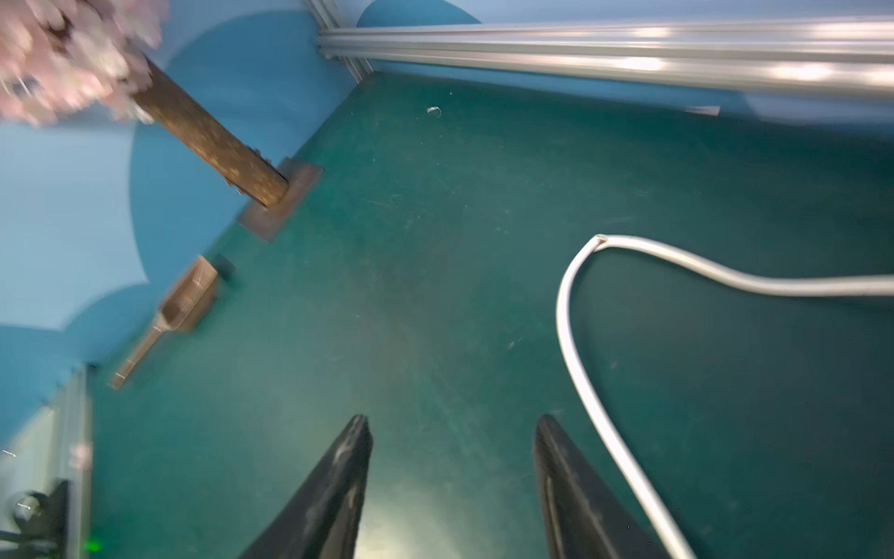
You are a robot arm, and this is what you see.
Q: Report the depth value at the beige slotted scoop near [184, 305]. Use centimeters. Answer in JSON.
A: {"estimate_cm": 50.3}
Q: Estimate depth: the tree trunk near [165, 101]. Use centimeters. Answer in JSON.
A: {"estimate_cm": 40.8}
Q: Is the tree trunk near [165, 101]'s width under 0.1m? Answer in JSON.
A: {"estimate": true}
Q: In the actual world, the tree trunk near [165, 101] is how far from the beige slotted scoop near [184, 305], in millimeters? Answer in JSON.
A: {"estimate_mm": 282}
